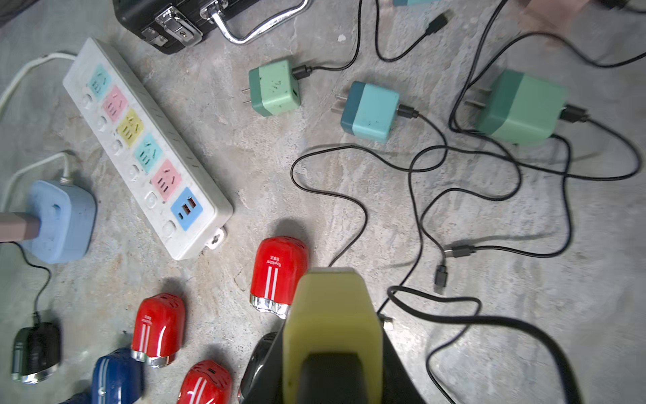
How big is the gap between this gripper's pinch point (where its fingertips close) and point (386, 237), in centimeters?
14.0

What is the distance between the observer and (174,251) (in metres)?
0.248

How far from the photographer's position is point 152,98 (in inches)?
11.66

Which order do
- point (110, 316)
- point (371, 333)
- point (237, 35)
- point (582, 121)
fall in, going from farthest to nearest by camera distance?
point (110, 316) > point (237, 35) > point (582, 121) > point (371, 333)

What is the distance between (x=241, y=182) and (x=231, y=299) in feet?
0.415

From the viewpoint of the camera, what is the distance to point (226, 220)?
0.854 feet

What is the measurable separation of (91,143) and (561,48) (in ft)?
1.842

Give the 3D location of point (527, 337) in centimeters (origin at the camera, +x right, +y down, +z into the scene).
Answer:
(16.8, 10.9, 19.1)

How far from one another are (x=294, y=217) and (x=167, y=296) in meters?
0.182

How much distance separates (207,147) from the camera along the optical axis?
280 mm

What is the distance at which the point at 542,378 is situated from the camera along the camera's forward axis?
0.615 feet

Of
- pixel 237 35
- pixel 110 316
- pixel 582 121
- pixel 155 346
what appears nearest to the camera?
pixel 582 121

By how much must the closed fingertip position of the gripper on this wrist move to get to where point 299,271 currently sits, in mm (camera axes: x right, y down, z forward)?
(-28, 14, 123)

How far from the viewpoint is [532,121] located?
17.3 centimetres

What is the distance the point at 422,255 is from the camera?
0.703 feet

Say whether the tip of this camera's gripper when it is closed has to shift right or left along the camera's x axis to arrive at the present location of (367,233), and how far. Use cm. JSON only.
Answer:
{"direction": "right", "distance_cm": 3.9}

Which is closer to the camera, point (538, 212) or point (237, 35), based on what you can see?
point (538, 212)

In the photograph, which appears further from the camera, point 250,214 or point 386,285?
point 250,214

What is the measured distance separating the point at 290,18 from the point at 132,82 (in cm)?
21.4

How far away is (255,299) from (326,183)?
126mm

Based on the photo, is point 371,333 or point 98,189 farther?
point 98,189

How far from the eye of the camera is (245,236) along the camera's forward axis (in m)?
0.261

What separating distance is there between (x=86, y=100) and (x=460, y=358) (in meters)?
0.503

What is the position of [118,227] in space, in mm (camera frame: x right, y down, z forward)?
(-286, 35, 308)

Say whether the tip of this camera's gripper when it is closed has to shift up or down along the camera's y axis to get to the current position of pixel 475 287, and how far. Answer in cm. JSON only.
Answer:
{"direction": "down", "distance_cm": 2.2}

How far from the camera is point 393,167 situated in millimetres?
212

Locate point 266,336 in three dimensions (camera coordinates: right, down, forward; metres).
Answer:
(-0.063, 0.132, 0.234)
